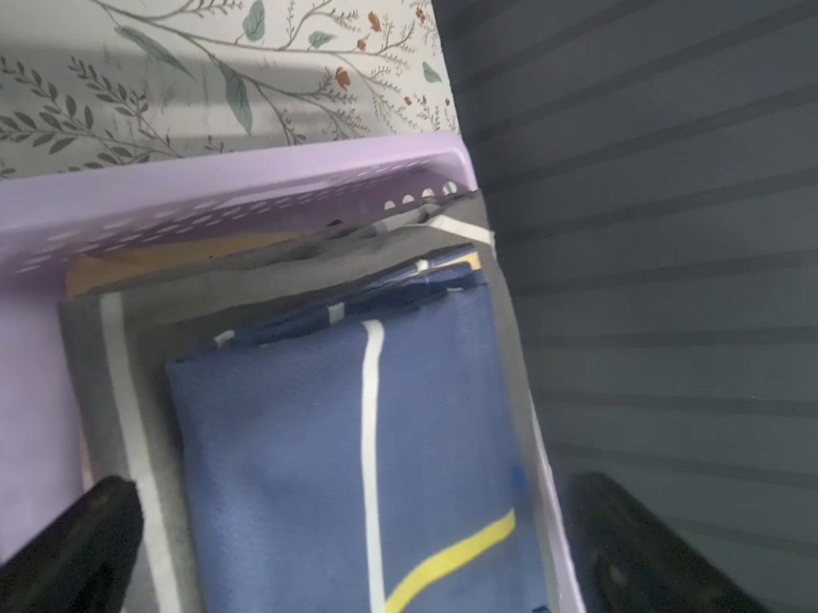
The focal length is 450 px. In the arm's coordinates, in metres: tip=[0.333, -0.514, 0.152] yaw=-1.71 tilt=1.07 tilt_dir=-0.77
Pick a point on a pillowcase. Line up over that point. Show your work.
Pillowcase: pixel (296, 430)
Spot straight below the gripper: (230, 473)
Error right in the picture ≈ 0.021 m
Error up in the picture ≈ 0.010 m
Picture right, in the arm's axes = (cos(yaw), sin(yaw)) = (cos(-1.71), sin(-1.71)) = (-0.139, -0.990)
Picture up, in the arm's axes = (-sin(yaw), cos(yaw)) = (0.990, -0.139)
Move = error right * picture right + error up * picture up = 0.021 * (-0.139, -0.990) + 0.010 * (0.990, -0.139) = (0.007, -0.022) m
Target = tip + move = (0.333, -0.514) + (0.007, -0.022) = (0.340, -0.536) m
Distance to move = sqrt(0.007^2 + (-0.022)^2) = 0.023 m
Lined up already (within 0.02 m)? 0.023 >= 0.02, so no
